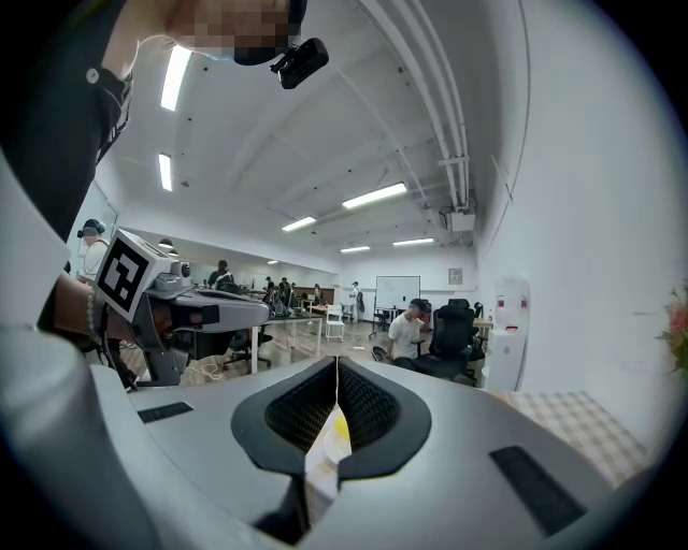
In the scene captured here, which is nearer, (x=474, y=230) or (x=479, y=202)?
(x=479, y=202)

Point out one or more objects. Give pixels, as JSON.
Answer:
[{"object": "corn cob", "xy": [340, 427]}]

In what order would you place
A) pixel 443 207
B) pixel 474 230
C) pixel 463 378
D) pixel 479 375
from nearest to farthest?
pixel 479 375 → pixel 463 378 → pixel 443 207 → pixel 474 230

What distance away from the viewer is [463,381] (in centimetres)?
168.5

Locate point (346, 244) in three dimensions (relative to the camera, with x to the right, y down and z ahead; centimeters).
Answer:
(15.3, -113.6, 586.8)

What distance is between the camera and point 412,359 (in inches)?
66.73

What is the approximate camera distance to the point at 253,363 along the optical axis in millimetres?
1706

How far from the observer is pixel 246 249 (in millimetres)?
4580

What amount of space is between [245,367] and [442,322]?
2655 millimetres

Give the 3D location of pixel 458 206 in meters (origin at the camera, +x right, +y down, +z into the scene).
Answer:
(2.163, -1.281, 2.514)

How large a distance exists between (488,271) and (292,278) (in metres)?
5.558

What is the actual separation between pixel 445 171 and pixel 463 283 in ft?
12.559

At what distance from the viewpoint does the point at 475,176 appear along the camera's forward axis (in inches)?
88.21

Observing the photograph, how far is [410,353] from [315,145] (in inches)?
142.92

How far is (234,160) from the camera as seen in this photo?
271.8cm

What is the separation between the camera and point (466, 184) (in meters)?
1.889

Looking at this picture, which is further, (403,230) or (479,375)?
(403,230)

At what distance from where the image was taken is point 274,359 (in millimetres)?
2338
